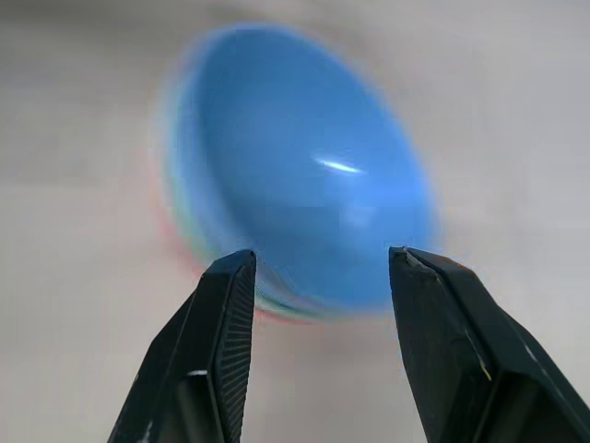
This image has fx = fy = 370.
How far apart are pixel (217,344) and pixel (420,407) in real space, point to point?

I'd say 4.8 cm.

Is the separation between pixel (229,305) and the camera under 4 cm?

no

depth of pixel (218,335)

Close to 6.3 cm.

How far is it from pixel (458,323) over to pixel (218,335)?

Estimated: 4.2 cm.

Measure how far pixel (212,287) and pixel (229,305) are from each other.

About 0.6 cm.

